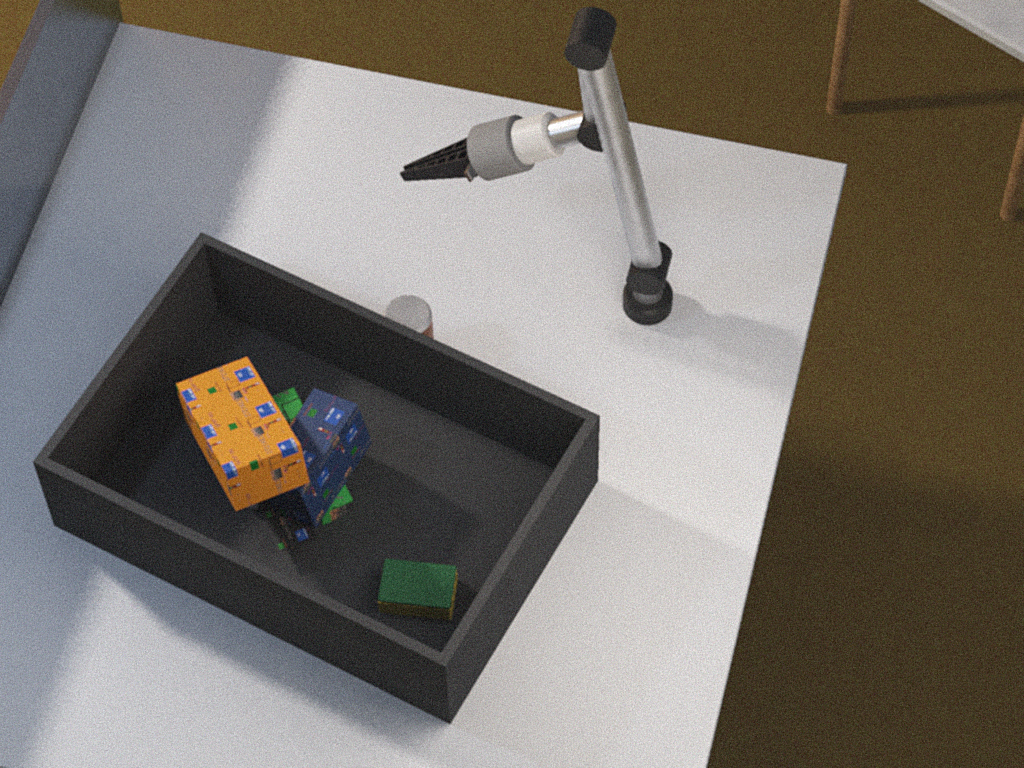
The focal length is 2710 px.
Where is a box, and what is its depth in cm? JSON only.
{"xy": [242, 433], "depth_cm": 343.6}
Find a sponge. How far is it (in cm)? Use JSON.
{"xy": [417, 589], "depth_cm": 347.0}
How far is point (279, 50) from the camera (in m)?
5.058
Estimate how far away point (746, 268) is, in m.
3.768
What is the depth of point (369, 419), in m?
3.646
